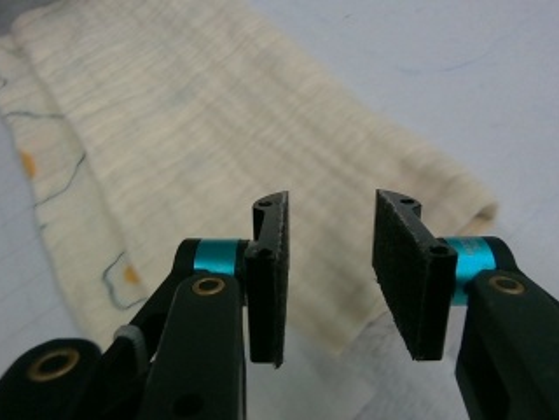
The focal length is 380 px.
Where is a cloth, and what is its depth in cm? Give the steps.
Position in the image: (177, 116)
Edge pixels: (28, 175), (470, 175)
Apparent size = 470 - 28 = 442 px
Real size ≈ 21.5 cm
Depth = focal length × real size / apparent size = 380 × 21.5 / 442 = 18.5 cm
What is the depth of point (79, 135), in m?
0.21
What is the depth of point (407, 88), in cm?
18.8
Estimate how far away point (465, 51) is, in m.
0.19
